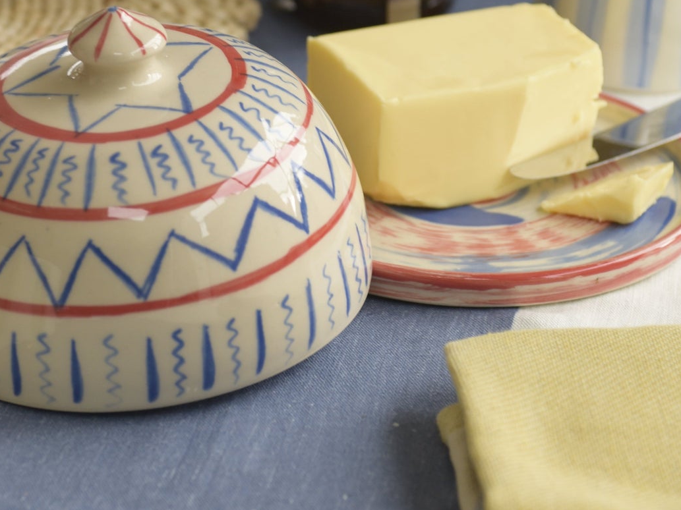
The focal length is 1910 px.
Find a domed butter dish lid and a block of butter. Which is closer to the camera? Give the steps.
Domed butter dish lid: at (131, 220), depth ≈ 49.6 cm
Block of butter: at (459, 99), depth ≈ 57.8 cm
Compare the depths: 49.6 < 57.8
Closer: domed butter dish lid
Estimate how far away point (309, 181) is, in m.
0.521
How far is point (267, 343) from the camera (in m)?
0.516
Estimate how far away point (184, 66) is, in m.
0.537
